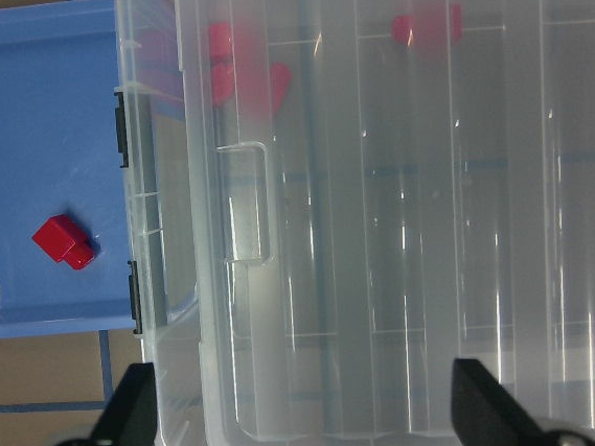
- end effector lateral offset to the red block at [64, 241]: Left by 21.4cm.
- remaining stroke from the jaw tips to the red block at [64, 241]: 32.3cm.
